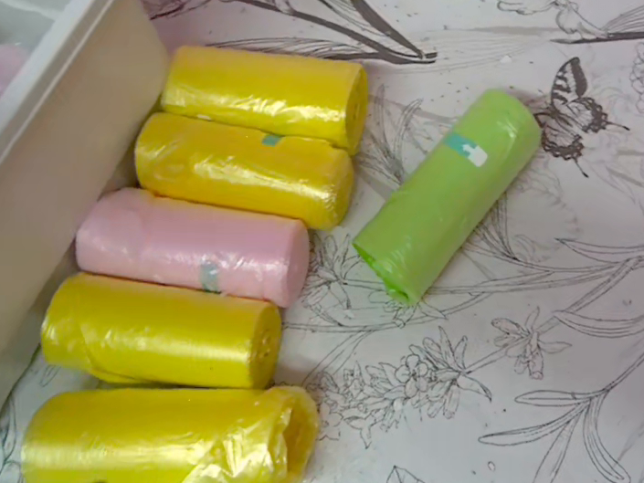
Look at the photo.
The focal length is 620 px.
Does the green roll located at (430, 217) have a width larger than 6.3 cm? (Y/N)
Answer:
N
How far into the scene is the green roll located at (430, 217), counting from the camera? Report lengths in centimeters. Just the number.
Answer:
35.9
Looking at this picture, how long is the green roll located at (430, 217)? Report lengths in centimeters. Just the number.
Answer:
13.3
